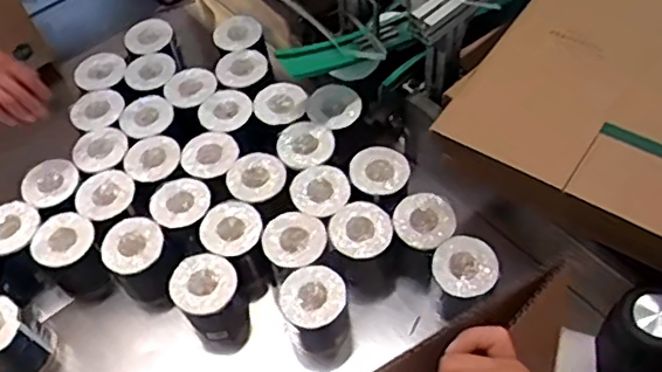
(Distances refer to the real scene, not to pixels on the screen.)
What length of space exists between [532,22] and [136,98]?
0.686m

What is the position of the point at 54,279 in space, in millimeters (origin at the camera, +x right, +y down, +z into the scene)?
(-444, 149, 1052)

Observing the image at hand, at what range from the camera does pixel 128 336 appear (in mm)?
1055

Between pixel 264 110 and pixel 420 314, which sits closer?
pixel 420 314

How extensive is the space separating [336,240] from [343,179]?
11.7cm

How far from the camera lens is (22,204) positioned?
1033 millimetres

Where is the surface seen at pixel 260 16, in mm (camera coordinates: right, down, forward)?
(-139, -332, 1288)

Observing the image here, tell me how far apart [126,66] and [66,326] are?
47.1 centimetres

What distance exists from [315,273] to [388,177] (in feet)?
0.676

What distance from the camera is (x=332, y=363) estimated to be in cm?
100.6

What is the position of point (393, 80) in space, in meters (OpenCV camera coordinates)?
(0.113, -0.192, 1.189)

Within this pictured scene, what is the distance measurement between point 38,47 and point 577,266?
1048 mm

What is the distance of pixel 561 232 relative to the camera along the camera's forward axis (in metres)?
0.936

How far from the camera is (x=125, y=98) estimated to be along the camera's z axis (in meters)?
1.167

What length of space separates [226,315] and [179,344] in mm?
123

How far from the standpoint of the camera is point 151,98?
45.70 inches

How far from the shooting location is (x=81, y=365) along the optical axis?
1020 millimetres

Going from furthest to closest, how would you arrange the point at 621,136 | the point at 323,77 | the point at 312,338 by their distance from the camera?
the point at 323,77 > the point at 312,338 > the point at 621,136

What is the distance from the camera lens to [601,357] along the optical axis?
884 millimetres

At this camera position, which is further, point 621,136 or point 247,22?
point 247,22

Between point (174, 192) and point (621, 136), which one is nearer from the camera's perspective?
point (621, 136)

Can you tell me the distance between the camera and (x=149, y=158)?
1.065 meters

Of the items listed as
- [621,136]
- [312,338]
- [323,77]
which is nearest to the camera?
[621,136]
